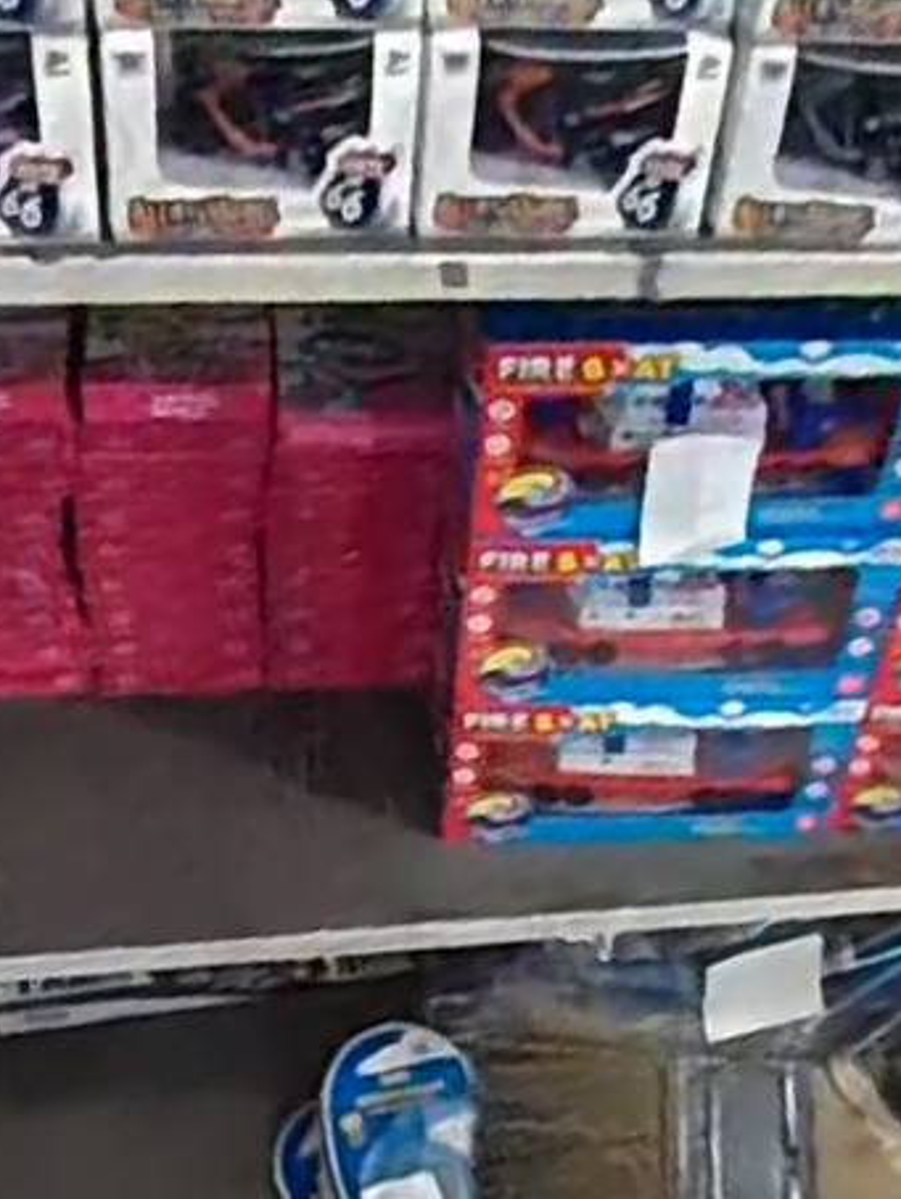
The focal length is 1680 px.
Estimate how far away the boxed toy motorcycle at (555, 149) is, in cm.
68.1
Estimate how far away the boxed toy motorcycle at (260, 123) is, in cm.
65.9
